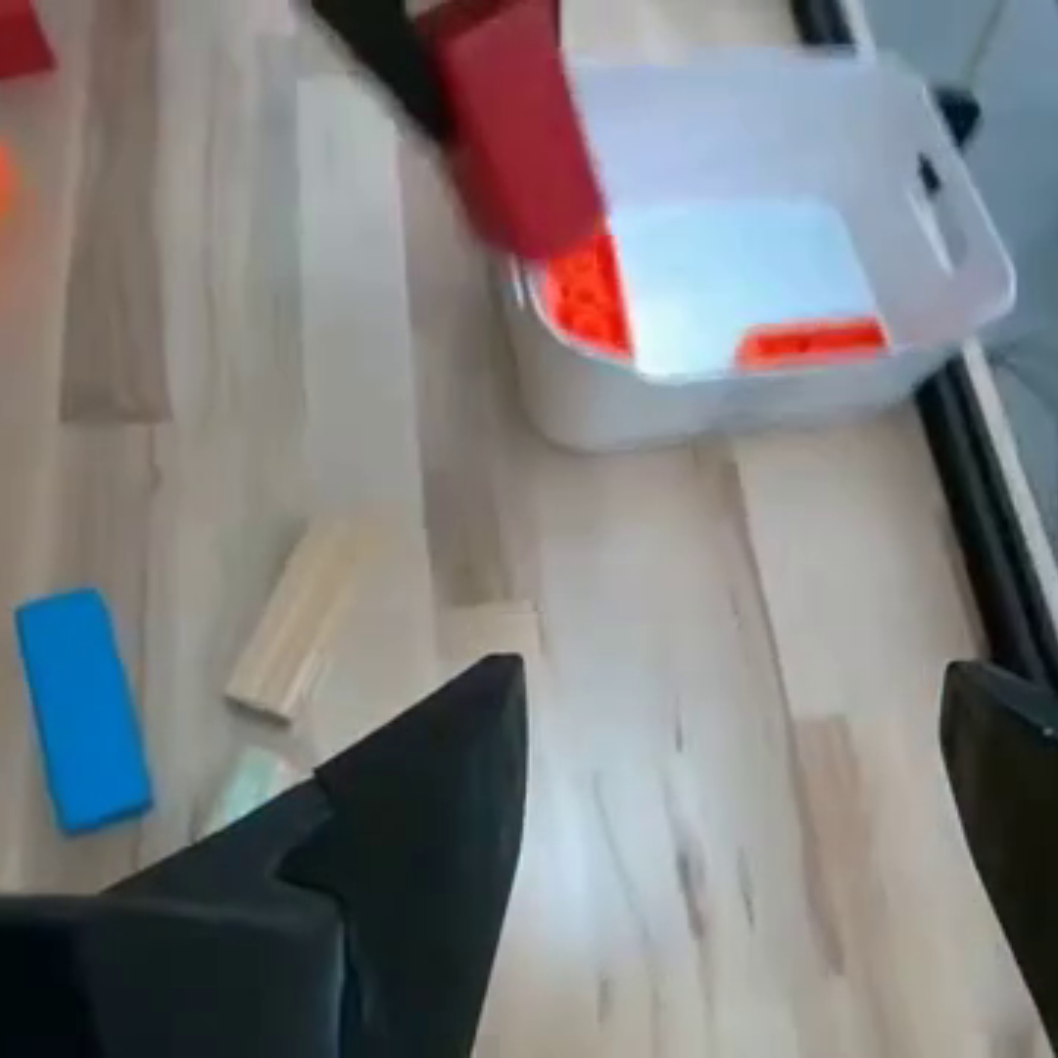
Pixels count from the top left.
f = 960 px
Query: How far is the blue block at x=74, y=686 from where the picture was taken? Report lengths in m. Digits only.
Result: 0.307
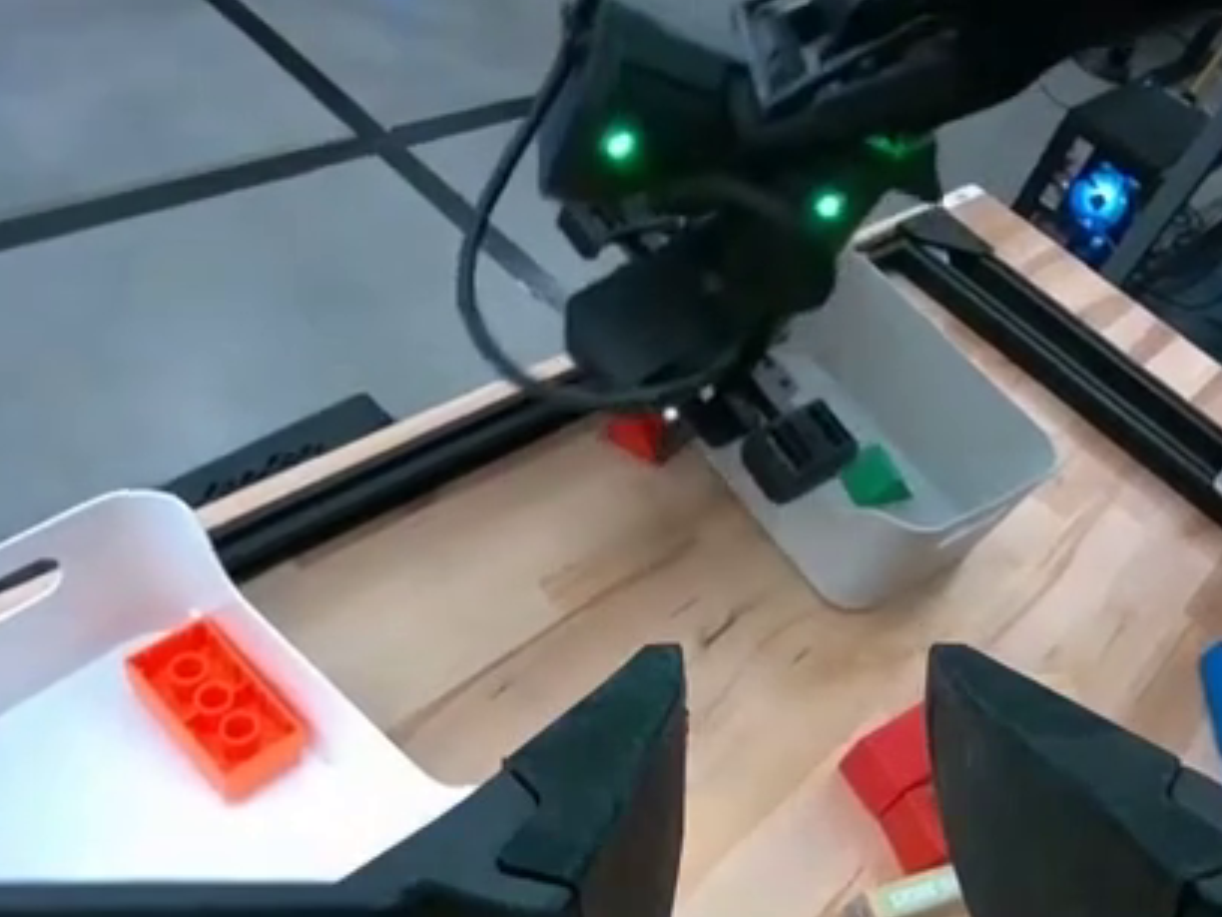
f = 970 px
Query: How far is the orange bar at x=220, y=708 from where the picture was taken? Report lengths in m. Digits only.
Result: 0.359
